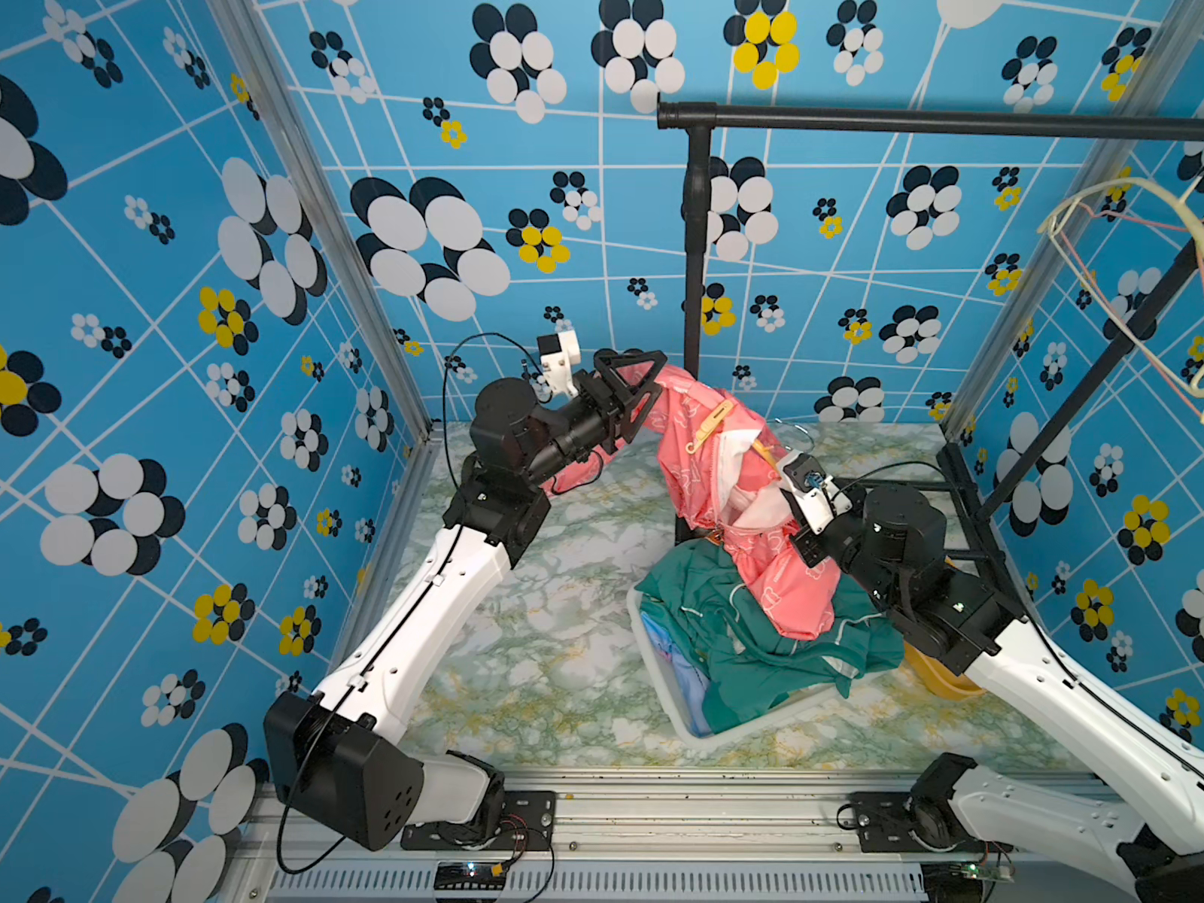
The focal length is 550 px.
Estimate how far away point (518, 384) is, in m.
0.52
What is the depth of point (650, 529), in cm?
106.6
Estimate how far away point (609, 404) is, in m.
0.56
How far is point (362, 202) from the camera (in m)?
0.90
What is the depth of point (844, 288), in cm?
101.5
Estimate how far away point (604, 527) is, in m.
1.07
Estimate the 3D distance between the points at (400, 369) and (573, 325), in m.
0.37
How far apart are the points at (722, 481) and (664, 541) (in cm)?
38.2
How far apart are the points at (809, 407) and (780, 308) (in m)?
0.26
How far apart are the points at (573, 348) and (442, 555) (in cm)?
27.3
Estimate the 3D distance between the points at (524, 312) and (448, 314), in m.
0.15
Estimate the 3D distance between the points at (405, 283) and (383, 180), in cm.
17.6
